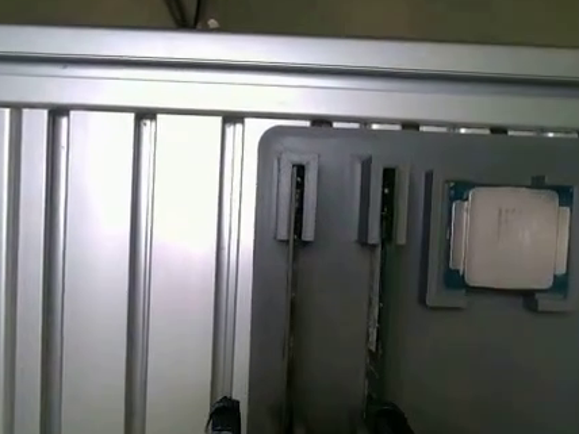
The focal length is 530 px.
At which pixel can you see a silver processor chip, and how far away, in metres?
[507, 235], 0.224 metres

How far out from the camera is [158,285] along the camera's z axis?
23.8 centimetres

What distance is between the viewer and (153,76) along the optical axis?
24.1cm

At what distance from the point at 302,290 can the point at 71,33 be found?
15.4cm

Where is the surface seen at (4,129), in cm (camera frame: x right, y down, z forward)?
(-12.9, -4.0, 23.5)

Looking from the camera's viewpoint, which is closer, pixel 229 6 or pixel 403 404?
pixel 403 404

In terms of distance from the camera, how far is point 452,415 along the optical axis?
234mm

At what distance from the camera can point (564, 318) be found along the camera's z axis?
23.8 centimetres

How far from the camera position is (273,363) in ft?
0.748

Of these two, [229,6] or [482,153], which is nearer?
[482,153]

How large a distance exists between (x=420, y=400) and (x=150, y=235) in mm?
141

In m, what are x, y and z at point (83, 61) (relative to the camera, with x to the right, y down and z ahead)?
(-0.093, -0.070, 0.239)

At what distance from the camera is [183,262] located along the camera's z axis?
0.787ft

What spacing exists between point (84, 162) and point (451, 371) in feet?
0.617

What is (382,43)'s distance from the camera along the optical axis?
24.6 cm

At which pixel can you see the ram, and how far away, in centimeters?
(290,333), 22.7 centimeters

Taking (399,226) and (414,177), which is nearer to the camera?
(399,226)

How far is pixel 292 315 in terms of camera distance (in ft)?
0.751

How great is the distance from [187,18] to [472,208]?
474 mm
